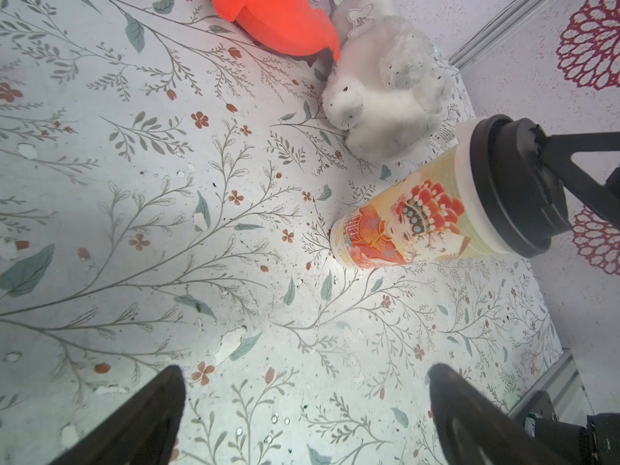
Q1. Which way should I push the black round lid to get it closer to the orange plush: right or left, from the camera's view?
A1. left

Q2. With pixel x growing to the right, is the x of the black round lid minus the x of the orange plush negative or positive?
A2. positive

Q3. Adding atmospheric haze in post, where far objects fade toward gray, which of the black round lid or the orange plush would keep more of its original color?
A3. the black round lid

